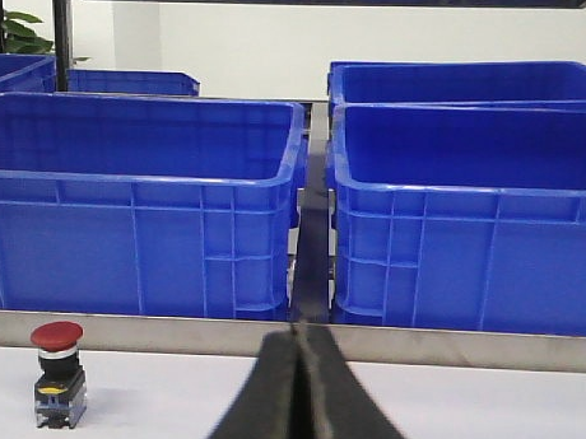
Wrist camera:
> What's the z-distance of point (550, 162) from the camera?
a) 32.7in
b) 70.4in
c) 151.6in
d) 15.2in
a)
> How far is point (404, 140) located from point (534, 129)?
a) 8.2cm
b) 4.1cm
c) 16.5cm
c)
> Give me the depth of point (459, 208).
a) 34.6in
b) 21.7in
b)
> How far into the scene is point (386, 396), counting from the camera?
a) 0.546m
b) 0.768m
a)
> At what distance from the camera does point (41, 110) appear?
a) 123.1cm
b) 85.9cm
b)
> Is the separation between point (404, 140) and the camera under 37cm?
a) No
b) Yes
a)
